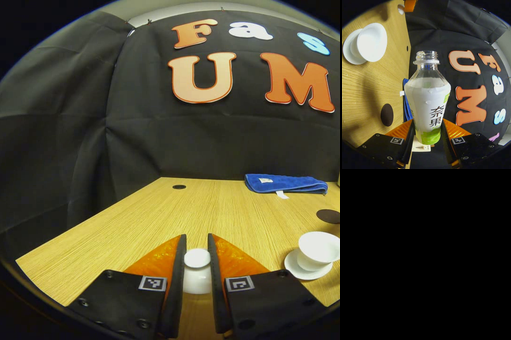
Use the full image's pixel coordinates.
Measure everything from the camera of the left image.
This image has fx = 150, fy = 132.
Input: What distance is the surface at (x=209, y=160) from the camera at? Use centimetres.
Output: 67.0 centimetres
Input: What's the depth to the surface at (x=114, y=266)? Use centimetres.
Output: 18.1 centimetres
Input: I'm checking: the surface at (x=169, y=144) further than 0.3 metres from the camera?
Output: yes
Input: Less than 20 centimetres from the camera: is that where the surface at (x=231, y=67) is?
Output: no
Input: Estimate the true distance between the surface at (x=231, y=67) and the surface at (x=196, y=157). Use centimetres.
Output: 51.9 centimetres
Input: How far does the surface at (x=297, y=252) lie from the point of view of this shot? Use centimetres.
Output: 14.7 centimetres
